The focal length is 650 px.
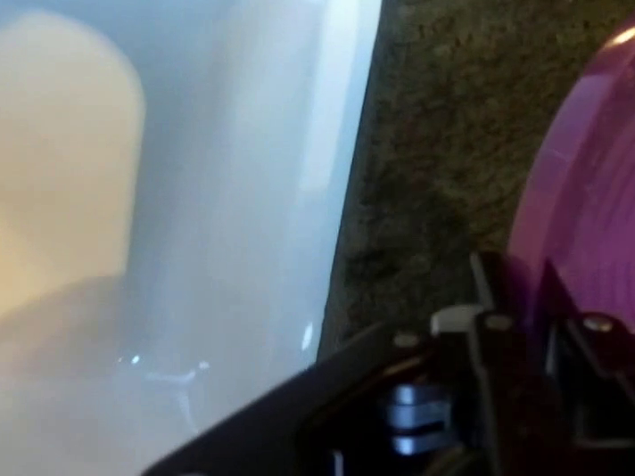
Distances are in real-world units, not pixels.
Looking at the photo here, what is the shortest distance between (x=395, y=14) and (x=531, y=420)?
0.25 meters

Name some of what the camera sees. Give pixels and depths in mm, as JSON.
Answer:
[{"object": "white sink", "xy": [352, 12], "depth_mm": 306}]

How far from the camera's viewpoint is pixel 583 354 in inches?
4.46

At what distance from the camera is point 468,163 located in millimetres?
345

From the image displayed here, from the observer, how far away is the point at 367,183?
1.091 ft

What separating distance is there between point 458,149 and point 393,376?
24.8 cm

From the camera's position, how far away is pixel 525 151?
35.6 centimetres

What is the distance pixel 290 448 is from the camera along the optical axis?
9.3 centimetres

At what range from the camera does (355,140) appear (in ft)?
1.08

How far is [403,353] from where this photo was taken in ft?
0.38

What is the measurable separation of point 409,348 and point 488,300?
29 mm

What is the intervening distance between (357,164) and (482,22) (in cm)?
9.6

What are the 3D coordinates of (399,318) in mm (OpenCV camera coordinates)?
(46, 45, 361)

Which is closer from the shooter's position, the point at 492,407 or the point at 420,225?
the point at 492,407

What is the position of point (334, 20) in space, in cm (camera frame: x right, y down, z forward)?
(0.9, -10.2, 30.7)

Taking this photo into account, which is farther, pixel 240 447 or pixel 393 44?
pixel 393 44

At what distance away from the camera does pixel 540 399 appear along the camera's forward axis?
94mm
